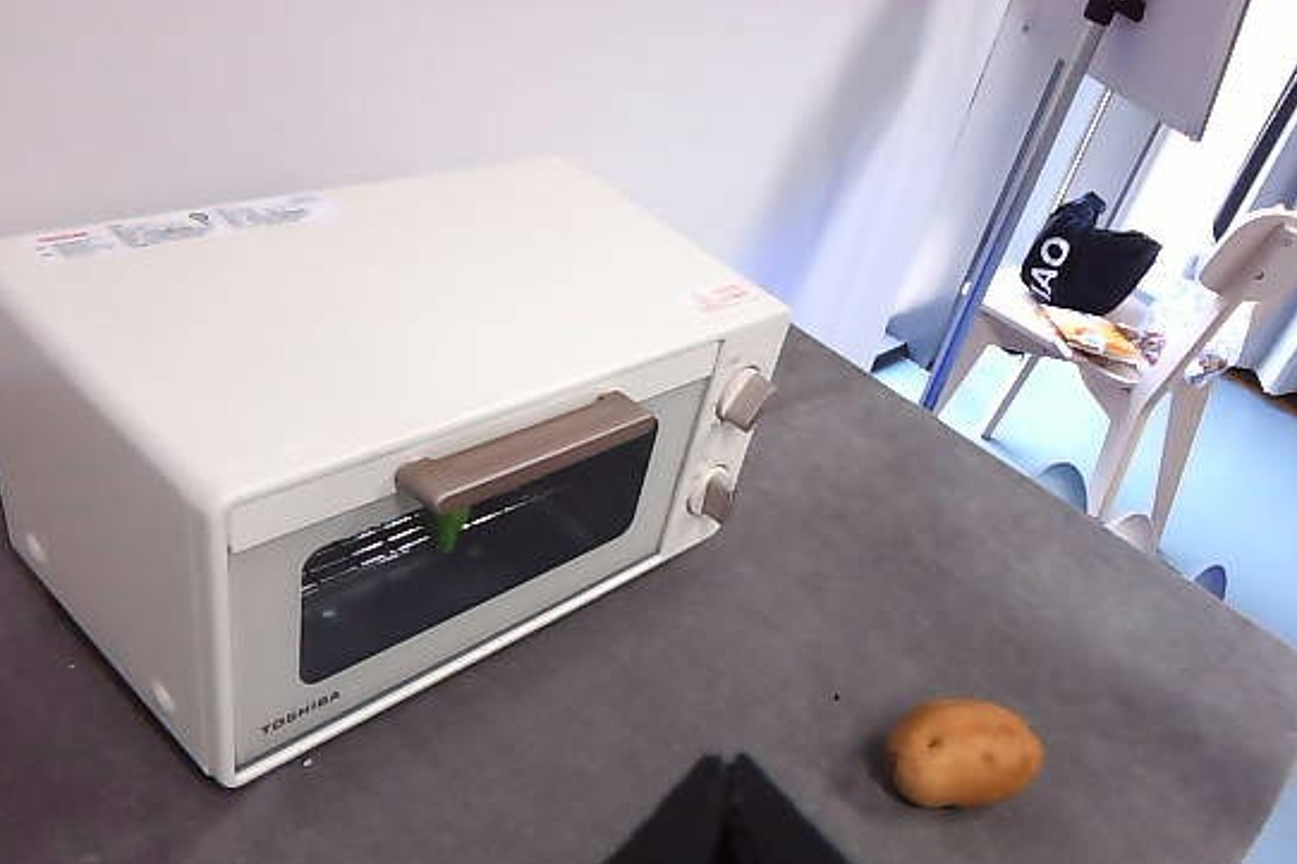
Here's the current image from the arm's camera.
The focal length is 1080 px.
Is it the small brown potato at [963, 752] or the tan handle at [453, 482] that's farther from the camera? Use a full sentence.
Between the tan handle at [453, 482] and the small brown potato at [963, 752], the one that lies farther from the camera is the small brown potato.
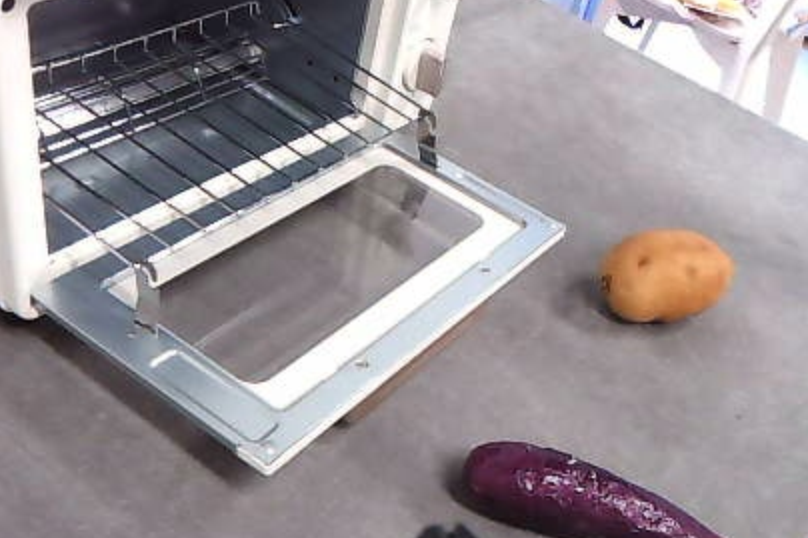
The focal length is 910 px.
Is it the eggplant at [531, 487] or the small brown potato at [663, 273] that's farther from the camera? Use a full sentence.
Between the small brown potato at [663, 273] and the eggplant at [531, 487], the one that lies farther from the camera is the small brown potato.
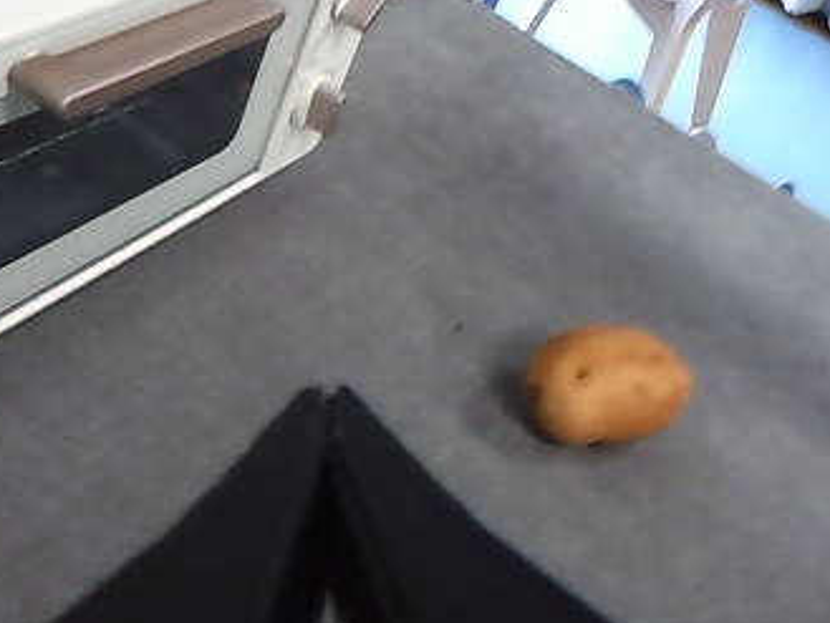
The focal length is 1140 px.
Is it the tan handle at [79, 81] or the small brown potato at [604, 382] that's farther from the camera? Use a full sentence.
Between the small brown potato at [604, 382] and the tan handle at [79, 81], the one that lies farther from the camera is the small brown potato.
